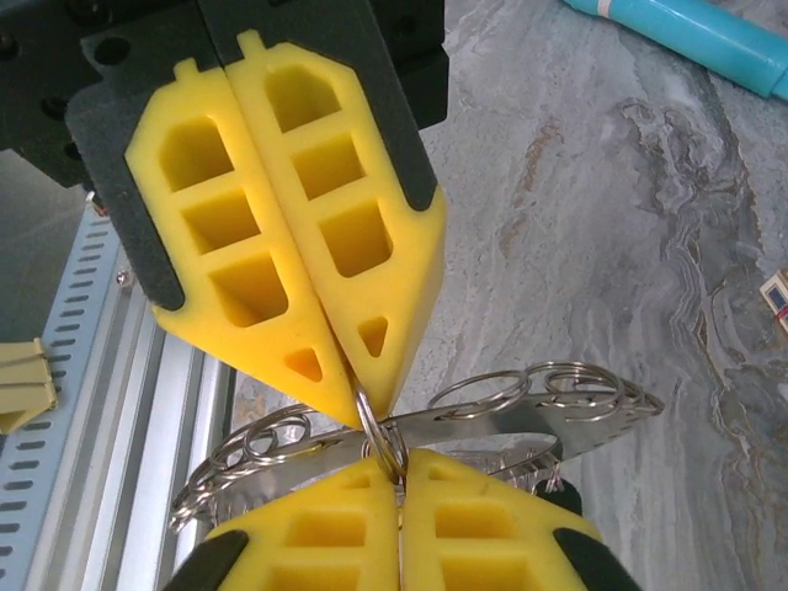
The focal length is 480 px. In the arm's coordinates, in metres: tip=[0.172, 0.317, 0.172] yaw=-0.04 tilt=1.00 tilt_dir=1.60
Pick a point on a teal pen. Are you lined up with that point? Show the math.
Teal pen: pixel (747, 54)
Going straight down, the gripper lands at: (401, 478)
Offset right in the image ≈ 0.221 m
Offset up in the image ≈ 0.276 m
Image right, in the arm's axes = (cos(yaw), sin(yaw)) = (cos(-0.04), sin(-0.04)) = (0.999, -0.040)
Image up, in the arm's axes = (-sin(yaw), cos(yaw)) = (0.040, 0.999)
Move = offset right × image right + offset up × image up = 0.221 × (0.999, -0.040) + 0.276 × (0.040, 0.999) = (0.232, 0.267) m
New position = tip + move = (0.172, 0.317) + (0.232, 0.267) = (0.404, 0.584) m
Distance to move = √(0.232² + 0.267²) = 0.354 m
Lined up (within 0.02 m)? 0.354 ≥ 0.02, so no
